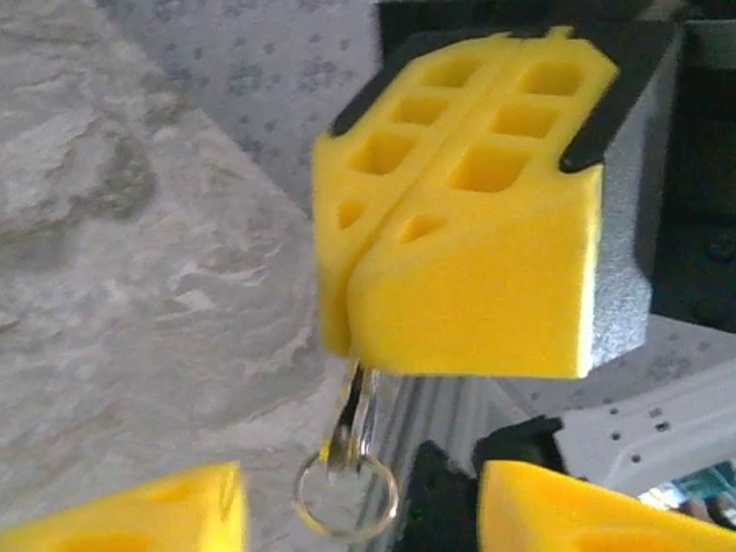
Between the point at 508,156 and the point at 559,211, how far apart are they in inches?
0.47

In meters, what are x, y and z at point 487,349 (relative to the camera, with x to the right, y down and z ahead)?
(0.015, 0.009, 0.084)

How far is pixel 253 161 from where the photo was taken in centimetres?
73.7

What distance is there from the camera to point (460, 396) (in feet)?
2.37

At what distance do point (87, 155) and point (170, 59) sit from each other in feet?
0.75

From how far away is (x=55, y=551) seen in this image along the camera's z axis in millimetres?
69

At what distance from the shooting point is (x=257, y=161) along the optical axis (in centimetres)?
73.6

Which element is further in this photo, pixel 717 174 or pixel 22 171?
pixel 22 171

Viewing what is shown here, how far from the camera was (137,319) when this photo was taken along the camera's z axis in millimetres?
448

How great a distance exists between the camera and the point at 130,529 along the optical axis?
0.07 metres

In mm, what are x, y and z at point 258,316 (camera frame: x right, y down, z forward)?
(-94, 34, 549)

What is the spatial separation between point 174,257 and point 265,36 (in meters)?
0.29

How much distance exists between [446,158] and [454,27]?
5.2 cm

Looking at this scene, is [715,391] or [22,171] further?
[22,171]

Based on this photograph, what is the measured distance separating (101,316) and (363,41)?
392 millimetres

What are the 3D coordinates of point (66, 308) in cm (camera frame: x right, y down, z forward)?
(-19.6, 2.1, 40.9)

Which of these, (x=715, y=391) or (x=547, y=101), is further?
(x=715, y=391)

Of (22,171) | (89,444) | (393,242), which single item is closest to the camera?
(393,242)

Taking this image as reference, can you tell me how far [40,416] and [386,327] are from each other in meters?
0.34

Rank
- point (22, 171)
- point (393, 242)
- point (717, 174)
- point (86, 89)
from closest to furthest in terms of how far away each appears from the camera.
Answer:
point (393, 242)
point (717, 174)
point (22, 171)
point (86, 89)

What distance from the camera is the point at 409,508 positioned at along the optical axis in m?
0.51

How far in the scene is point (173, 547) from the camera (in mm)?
67

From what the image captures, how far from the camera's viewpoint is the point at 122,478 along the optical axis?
372mm
